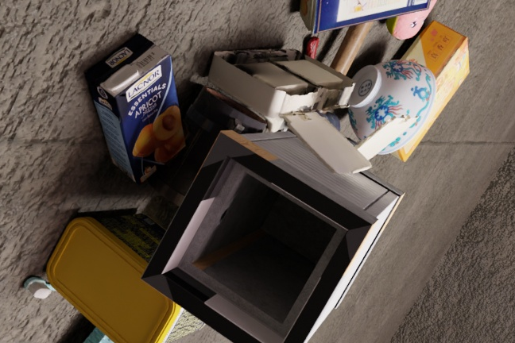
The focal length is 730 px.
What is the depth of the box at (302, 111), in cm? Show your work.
Opposite edges: (216, 51), (380, 152)
True span ≈ 19.4 cm
Span in pixels = sqrt((380 - 216)^2 + (152 - 51)^2) = 193 px
Distance from the camera = focal length * true span / span in pixels = 730 * 19.4 / 193 = 73.4 cm
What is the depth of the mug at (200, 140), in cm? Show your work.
Opposite edges: (237, 101), (170, 201)
True span ≈ 11.8 cm
Span in pixels = sqrt((237 - 170)^2 + (201 - 101)^2) = 120 px
Distance from the camera = focal length * true span / span in pixels = 730 * 11.8 / 120 = 71.8 cm
